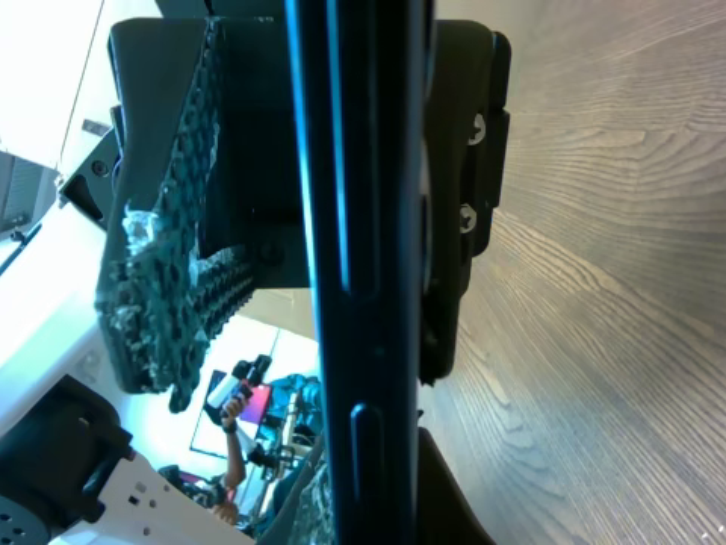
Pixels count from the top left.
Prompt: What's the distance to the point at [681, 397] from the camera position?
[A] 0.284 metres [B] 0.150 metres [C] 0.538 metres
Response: [A] 0.284 metres

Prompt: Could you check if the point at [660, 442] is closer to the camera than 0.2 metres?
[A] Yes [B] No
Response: [B] No

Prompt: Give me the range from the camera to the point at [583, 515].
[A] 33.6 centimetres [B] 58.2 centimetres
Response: [A] 33.6 centimetres

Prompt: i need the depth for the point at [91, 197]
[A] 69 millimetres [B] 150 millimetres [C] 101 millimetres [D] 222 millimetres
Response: [D] 222 millimetres

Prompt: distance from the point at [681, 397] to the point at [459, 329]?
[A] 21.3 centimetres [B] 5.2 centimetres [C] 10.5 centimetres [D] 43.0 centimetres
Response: [D] 43.0 centimetres

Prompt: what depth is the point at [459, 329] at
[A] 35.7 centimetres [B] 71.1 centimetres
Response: [B] 71.1 centimetres

